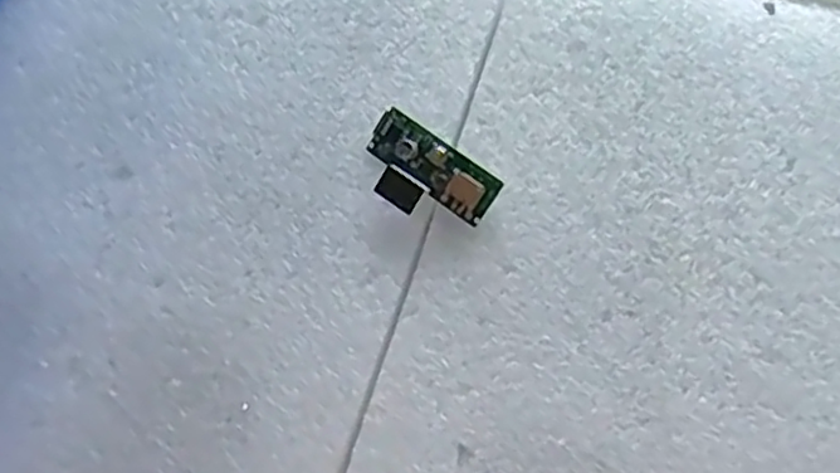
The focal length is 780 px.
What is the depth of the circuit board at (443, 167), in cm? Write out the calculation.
Edge pixels: (370, 139), (483, 216)
True size ≈ 3.6 cm
Size in the image = sqrt((483 - 370)^2 + (216 - 139)^2) = 137 px
Distance = focal length * true size / size in the image = 780 * 3.6 / 137 = 20.5 cm
